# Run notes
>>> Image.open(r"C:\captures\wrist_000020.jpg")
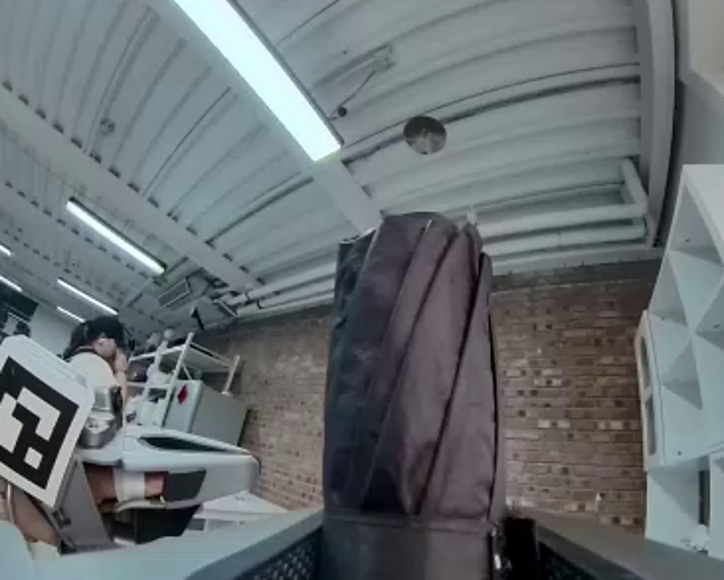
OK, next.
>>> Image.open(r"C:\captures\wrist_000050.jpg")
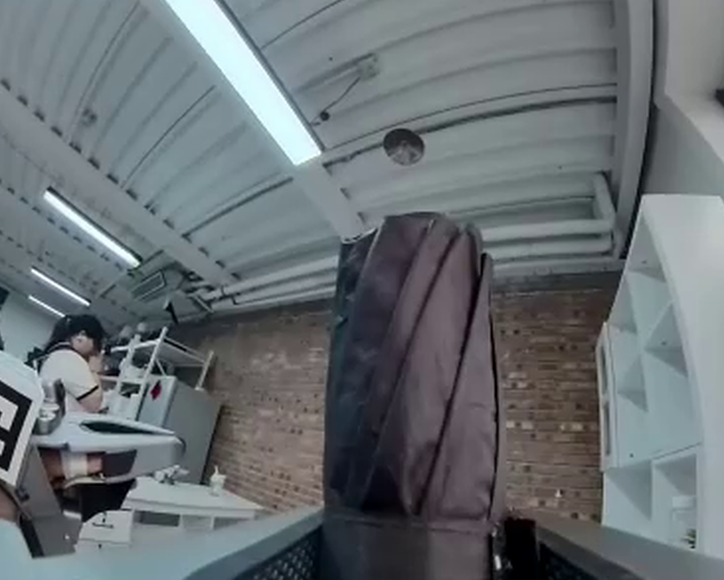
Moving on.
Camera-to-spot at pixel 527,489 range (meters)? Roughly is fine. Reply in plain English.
Depth: 1.1m.
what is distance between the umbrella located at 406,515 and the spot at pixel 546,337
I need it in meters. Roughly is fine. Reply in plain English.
Straight line: 1.8m.
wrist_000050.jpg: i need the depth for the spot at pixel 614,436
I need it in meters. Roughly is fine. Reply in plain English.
Maybe 0.8m.
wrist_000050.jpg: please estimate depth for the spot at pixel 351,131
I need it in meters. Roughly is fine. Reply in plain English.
I'd say 1.8m.
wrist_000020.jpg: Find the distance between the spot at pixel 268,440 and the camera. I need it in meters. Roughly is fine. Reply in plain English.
I'd estimate 2.4m.
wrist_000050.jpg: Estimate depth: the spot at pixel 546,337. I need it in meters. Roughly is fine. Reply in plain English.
1.5m.
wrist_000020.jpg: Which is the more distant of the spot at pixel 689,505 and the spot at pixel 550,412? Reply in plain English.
The spot at pixel 550,412 lies farther out.
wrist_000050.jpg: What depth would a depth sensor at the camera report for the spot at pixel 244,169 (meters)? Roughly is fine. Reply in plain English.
Around 2.2m.
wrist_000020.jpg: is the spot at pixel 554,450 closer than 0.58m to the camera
No
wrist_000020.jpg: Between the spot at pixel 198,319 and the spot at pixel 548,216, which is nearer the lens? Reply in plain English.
The spot at pixel 548,216 is closer.
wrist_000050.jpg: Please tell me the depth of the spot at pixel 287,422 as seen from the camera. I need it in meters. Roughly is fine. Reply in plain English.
Maybe 2.2m.
